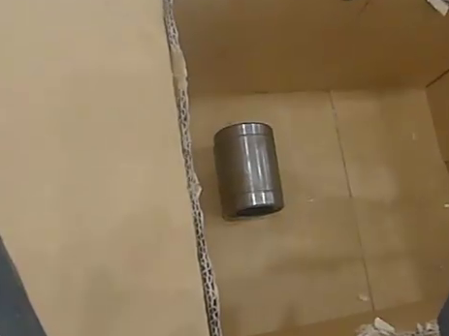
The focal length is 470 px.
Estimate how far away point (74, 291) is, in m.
0.205
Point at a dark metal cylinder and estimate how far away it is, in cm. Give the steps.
Pixel: (244, 154)
Opposite edges: (240, 123), (254, 215)
Span in pixels = √((254 - 240)² + (215 - 123)²) = 93 px
True span ≈ 7.6 cm
Distance = focal length · true span / span in pixels = 470 · 7.6 / 93 = 38.4 cm
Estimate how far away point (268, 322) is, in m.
0.400
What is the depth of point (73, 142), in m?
0.219
